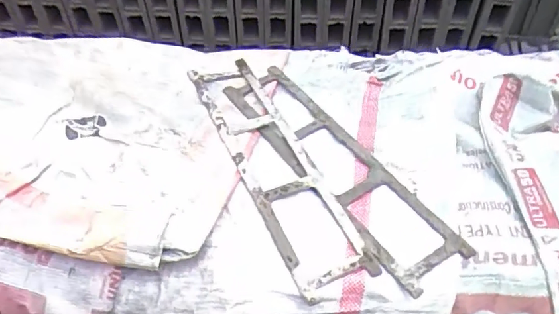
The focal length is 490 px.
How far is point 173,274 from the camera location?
50.4cm

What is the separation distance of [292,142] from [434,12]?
4.194ft

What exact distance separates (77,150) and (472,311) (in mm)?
479

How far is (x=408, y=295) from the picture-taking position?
500 millimetres

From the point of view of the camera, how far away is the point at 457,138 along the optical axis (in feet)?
1.975

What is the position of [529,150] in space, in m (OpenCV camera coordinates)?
(0.294, -0.007, 0.572)

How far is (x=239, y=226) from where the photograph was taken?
0.536 metres

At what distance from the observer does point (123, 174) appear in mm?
543

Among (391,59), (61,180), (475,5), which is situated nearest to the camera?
(61,180)

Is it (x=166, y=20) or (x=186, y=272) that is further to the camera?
(x=166, y=20)

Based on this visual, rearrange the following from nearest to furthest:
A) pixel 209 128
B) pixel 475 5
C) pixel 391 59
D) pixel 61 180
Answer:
pixel 61 180
pixel 209 128
pixel 391 59
pixel 475 5

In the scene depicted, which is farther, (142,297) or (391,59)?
(391,59)

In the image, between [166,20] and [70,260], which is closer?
[70,260]

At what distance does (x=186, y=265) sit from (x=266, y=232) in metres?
0.090

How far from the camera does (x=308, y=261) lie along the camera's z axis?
0.510 m

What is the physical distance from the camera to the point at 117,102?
0.655 m

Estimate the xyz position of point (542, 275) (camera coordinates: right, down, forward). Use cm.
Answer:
(27.0, 12.2, 50.0)

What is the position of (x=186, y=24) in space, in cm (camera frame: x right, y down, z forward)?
(-34.3, -48.9, 181.6)

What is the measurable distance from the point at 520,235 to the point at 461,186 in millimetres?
82

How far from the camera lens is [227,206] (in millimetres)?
547

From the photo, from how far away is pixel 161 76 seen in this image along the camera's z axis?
0.704m

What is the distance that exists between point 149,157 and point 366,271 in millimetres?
264

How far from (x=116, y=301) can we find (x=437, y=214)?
0.356 metres
